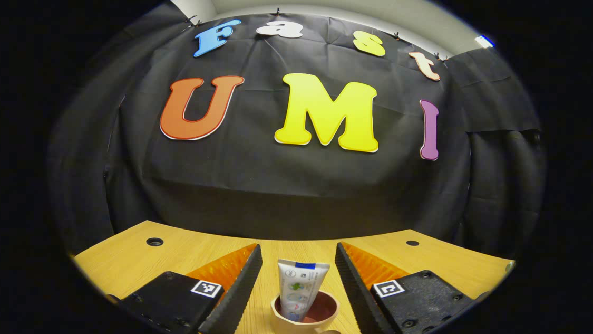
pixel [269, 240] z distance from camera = 20.5 in
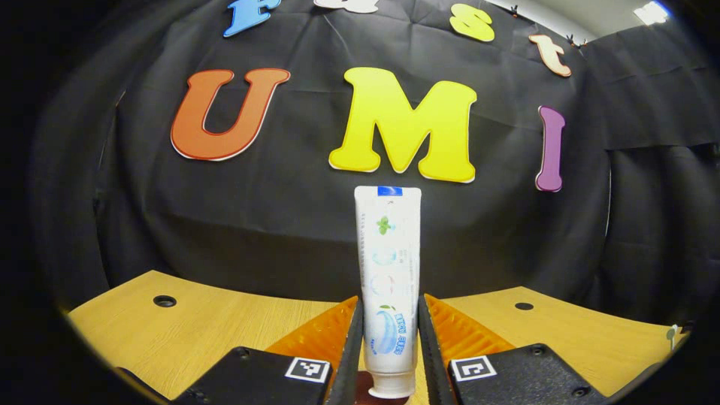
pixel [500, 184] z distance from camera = 22.9 in
